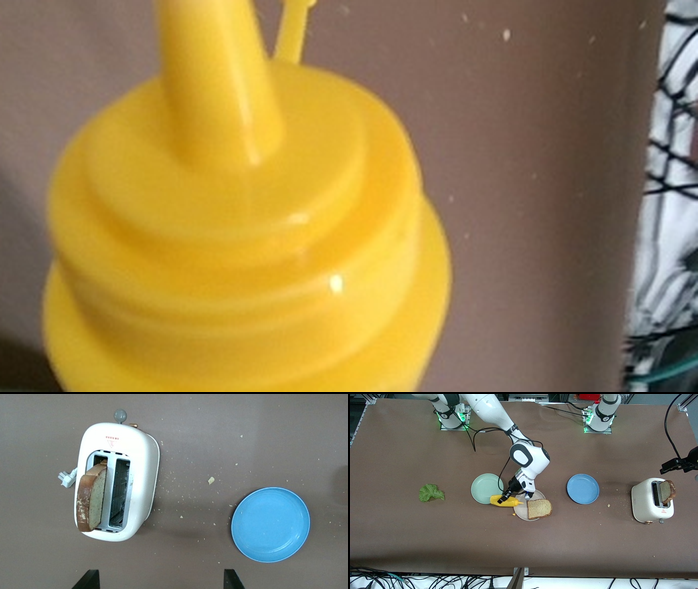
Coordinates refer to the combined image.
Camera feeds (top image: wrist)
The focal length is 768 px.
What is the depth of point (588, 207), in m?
0.528
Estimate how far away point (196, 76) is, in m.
0.076
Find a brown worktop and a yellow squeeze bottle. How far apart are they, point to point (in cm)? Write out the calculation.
Brown worktop: pixel (508, 42), depth ≈ 37.7 cm
Yellow squeeze bottle: pixel (243, 339), depth ≈ 7.7 cm
Difference across the image ≈ 13.3 cm
Depth difference = 37.7 − 7.7 = 30.0 cm
Total distance = √(difference across the image² + depth difference²) = √(13.3² + 30.0²) = 32.8 cm
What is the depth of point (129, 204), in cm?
7.7
